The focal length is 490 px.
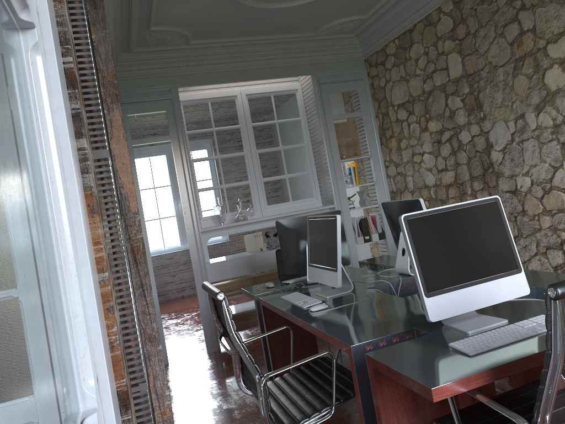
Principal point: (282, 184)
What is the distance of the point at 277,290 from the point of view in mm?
3467

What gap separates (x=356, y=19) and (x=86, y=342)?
15.5 ft

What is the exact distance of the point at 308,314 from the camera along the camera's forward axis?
258 centimetres

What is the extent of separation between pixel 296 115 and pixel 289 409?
3962 mm

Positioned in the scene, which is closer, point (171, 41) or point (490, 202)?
point (490, 202)

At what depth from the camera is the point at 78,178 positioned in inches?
23.2

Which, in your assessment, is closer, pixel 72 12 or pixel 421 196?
pixel 72 12

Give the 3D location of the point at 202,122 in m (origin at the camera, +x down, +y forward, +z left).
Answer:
(-0.68, 5.35, 0.87)

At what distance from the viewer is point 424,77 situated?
4.64 metres

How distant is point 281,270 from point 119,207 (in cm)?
175

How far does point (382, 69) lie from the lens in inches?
209

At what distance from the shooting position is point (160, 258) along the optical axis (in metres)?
8.38

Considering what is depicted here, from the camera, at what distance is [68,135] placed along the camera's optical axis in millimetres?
560

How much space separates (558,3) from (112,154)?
2.97 metres

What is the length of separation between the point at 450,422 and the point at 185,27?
3.71 metres

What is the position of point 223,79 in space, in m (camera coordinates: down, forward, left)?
(-1.10, 5.10, 0.61)

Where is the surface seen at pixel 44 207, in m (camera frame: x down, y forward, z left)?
(0.02, 0.48, 0.23)

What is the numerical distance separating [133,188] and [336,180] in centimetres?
364

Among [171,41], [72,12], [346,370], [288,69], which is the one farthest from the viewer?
[288,69]

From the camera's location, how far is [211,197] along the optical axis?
531cm

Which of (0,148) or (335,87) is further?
(335,87)

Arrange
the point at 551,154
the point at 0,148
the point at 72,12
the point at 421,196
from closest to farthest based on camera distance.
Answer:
the point at 0,148, the point at 72,12, the point at 551,154, the point at 421,196

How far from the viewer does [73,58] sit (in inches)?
28.1
